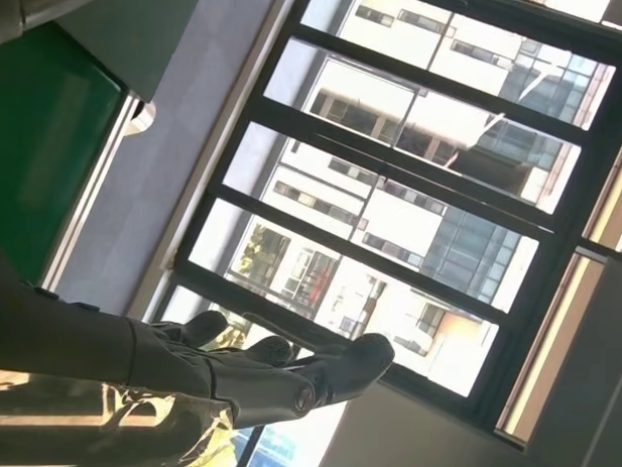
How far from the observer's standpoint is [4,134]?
0.56 metres

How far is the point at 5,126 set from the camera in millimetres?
560

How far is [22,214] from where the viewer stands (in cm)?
64.7

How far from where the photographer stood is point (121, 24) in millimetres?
584

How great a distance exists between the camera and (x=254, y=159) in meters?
2.69

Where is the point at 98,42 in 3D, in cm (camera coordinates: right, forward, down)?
(-28.5, 55.7, -25.6)

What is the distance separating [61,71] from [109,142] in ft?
0.56

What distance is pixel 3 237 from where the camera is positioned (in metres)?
0.63

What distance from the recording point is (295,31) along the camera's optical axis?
8.851 feet

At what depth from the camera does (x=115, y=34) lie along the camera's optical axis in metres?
0.58

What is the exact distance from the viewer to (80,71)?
646 millimetres

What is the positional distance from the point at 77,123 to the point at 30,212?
16.3 cm

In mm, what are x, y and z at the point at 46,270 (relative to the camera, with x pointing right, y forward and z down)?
(-475, 739, 67)

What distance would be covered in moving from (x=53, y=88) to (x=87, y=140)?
12.3 cm

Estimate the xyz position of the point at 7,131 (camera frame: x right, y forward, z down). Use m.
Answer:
(-0.422, 0.566, -0.142)
